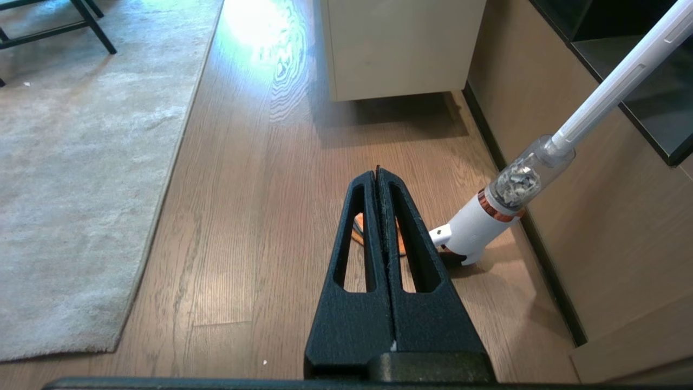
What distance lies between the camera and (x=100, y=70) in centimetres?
132.7

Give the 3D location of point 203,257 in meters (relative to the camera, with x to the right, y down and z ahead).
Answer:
(-0.338, 0.146, 0.826)

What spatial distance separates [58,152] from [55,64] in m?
0.563

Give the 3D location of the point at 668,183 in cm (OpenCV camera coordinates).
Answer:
(44.6, -1.7, 47.1)

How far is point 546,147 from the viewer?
0.540 m

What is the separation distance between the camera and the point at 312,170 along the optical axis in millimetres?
976

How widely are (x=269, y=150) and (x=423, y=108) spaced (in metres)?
0.503

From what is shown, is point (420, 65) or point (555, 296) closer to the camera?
point (555, 296)

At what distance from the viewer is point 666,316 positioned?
17.83 inches

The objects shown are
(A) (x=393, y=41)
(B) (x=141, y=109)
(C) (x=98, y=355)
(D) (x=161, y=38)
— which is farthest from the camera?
(D) (x=161, y=38)

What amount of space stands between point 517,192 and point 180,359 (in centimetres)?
71.0

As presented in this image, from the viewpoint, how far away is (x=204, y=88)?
122.6cm

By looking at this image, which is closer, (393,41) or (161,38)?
(393,41)

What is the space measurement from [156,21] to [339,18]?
1178 mm

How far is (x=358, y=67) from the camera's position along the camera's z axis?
89.8cm

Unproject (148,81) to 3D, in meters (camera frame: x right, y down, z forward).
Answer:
(-0.723, -0.417, 1.268)

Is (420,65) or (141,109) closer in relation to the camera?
(420,65)

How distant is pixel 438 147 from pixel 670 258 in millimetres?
610

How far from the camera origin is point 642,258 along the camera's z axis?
20.32 inches

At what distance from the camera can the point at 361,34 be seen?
831mm

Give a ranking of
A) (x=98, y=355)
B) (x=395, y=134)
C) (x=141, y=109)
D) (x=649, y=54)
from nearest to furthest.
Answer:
1. (x=649, y=54)
2. (x=98, y=355)
3. (x=395, y=134)
4. (x=141, y=109)

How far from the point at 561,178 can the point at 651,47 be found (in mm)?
315

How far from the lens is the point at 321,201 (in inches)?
35.71
